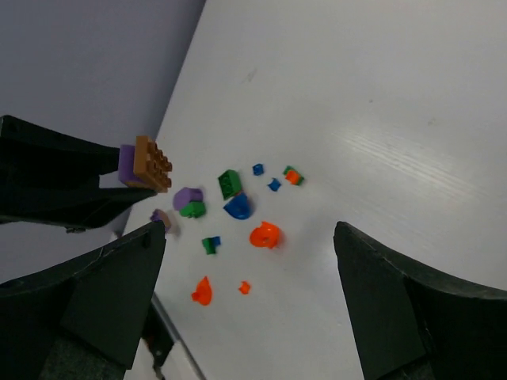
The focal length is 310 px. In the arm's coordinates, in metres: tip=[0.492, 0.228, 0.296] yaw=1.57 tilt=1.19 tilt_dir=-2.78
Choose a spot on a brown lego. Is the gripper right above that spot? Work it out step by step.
Brown lego: pixel (152, 165)
Going straight down, the gripper lands at: (420, 236)
Error right in the picture ≈ -0.124 m
Error up in the picture ≈ 0.054 m
Picture right, in the arm's axes = (cos(yaw), sin(yaw)) = (cos(1.57), sin(1.57)) = (0.001, 1.000)
Picture up, in the arm's axes = (-sin(yaw), cos(yaw)) = (-1.000, 0.001)
Move = error right × picture right + error up × picture up = -0.124 × (0.001, 1.000) + 0.054 × (-1.000, 0.001) = (-0.054, -0.124) m
Target = tip + move = (0.492, 0.228) + (-0.054, -0.124) = (0.438, 0.104) m
Distance to move = √((-0.054)² + (-0.124)²) = 0.135 m
Lined up (within 0.02 m)? 0.135 ≥ 0.02, so no
